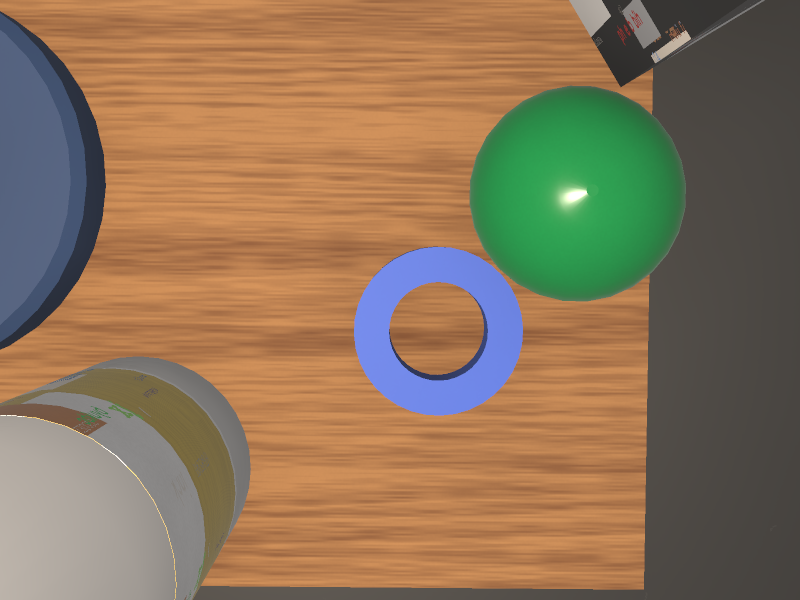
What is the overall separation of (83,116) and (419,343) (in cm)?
13.3

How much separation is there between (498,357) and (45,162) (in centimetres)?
15.5

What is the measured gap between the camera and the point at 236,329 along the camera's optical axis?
0.442m

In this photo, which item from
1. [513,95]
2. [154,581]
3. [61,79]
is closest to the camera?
[154,581]

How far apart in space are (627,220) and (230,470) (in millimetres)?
140

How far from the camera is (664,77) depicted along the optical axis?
1.442 feet

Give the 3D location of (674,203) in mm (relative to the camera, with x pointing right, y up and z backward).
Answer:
(81, 29, -387)

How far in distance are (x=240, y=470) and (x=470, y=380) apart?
79 millimetres

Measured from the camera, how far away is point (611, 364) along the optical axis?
44.3 cm

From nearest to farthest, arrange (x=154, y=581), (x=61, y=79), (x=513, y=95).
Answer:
(x=154, y=581) < (x=61, y=79) < (x=513, y=95)

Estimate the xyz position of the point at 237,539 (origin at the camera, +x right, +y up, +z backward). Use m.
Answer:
(-0.055, -0.082, -0.446)

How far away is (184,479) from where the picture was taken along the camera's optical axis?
0.331 metres

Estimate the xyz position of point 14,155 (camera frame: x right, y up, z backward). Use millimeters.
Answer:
(-119, 45, -405)

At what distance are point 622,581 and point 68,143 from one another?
233 millimetres

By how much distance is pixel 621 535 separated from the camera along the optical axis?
17.55 inches

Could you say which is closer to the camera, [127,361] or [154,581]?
[154,581]

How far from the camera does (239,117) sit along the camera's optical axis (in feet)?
1.441

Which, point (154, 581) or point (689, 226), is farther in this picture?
point (689, 226)

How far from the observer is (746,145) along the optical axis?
0.440 m

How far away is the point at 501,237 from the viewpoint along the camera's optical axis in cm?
39.0

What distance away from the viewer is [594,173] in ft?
1.227

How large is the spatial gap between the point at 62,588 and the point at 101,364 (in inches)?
7.46

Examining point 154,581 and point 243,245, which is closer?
point 154,581
